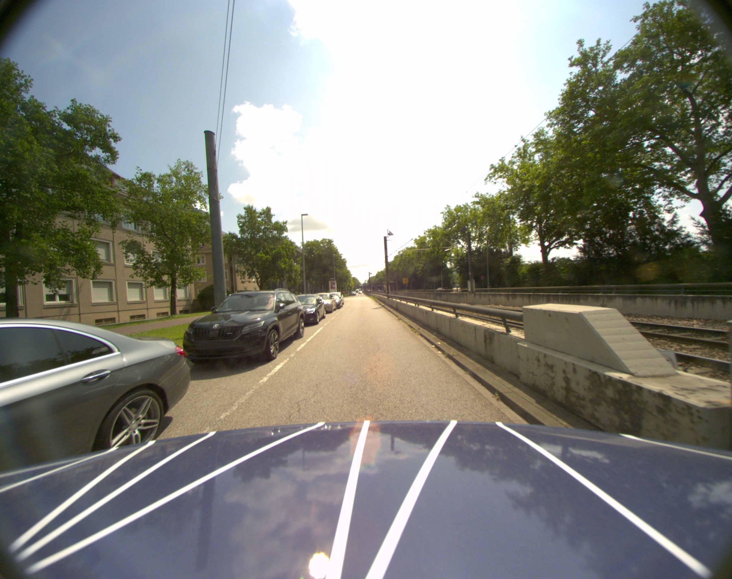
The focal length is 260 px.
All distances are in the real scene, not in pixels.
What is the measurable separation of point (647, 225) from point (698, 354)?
2270 centimetres

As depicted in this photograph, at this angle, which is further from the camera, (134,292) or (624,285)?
(134,292)

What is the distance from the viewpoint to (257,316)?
20.7ft

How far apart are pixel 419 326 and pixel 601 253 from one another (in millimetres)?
21958

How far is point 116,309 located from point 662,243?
45.8 meters

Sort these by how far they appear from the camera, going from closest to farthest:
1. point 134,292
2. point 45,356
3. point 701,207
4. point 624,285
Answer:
point 45,356 < point 701,207 < point 624,285 < point 134,292

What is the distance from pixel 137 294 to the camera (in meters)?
26.4

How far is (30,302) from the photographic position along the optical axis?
1764cm

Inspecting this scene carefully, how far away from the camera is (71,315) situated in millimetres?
20138

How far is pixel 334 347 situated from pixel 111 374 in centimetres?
554

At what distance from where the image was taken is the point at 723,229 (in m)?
15.1

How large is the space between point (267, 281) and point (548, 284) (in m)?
37.2

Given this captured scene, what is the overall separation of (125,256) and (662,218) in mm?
44805

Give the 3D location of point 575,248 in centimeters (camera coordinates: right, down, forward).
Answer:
(2285, -474, 2816)

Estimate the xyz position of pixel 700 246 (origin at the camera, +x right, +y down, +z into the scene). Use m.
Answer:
(20.29, -2.78, 15.65)

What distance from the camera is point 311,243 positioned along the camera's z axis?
75.5 meters

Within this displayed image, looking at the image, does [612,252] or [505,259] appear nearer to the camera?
[612,252]

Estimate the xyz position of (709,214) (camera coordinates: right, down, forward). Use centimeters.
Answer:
(2109, -477, 1584)

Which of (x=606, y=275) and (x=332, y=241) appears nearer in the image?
(x=606, y=275)

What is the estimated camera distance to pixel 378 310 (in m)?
21.5

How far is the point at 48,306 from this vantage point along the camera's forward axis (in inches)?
733

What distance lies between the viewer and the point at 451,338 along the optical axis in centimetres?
653

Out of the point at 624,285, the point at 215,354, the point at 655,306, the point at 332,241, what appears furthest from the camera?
the point at 332,241
